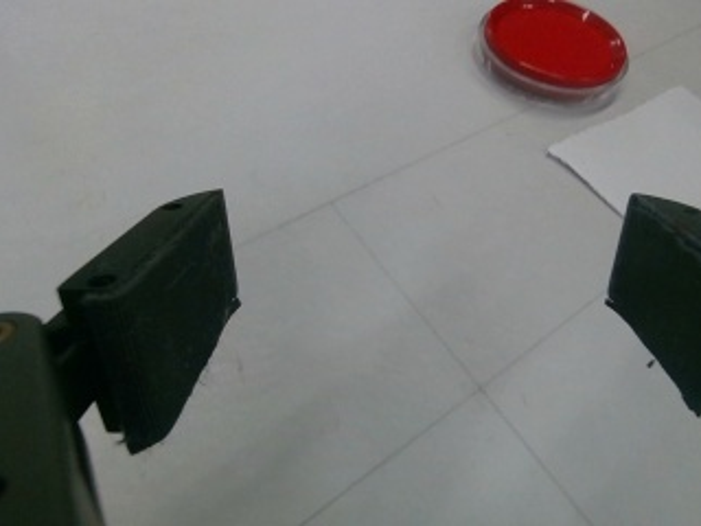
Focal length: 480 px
What is the distance between the camera and the dish at (x=553, y=44)? In cm, please. Roughly is fine. Leave out the unit.
24
The surface at (x=25, y=292) is how far from the camera? In cm, please. Roughly is fine. Leave out the unit.
17
Need depth of the surface at (x=421, y=389) from the camera. In cm, please. Roughly is fine. Leave out the unit.
15
Can you tell how far the surface at (x=125, y=489) is from the camera? In cm, please. Roughly is fine. Leave out the unit.
14
Check whether the distance from the camera to the surface at (x=491, y=224) is below 9.4 centimeters. Yes or no?
No.
What's the z-distance of the surface at (x=599, y=121) from the camera? In cm, please. Roughly is fine. Leave out the unit.
23
how far the surface at (x=518, y=86) from the dish at (x=553, y=44)
In cm, please. Roughly is fine. Leave out the unit.
3
Distance between the surface at (x=491, y=224) and the surface at (x=25, y=292) please
In cm, please. Roughly is fine. Leave out the unit.
17
